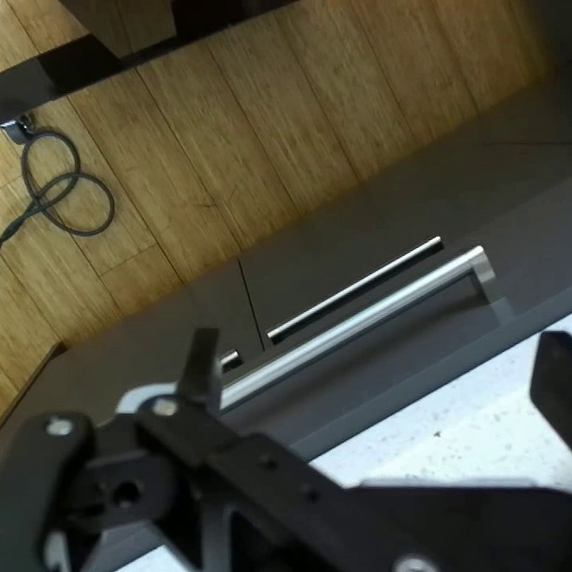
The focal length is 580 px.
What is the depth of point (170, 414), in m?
0.113
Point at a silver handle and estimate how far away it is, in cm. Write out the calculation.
Position in the image: (425, 249)
Edges: (269, 338), (440, 239)
Size in pixels = √((440 − 269)² + (338 − 239)²) = 198 px
True size ≈ 17.2 cm
Distance = focal length × true size ÷ size in pixels = 580 × 17.2 ÷ 198 = 50.4 cm
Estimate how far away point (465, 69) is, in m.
1.122
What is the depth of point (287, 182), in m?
1.148
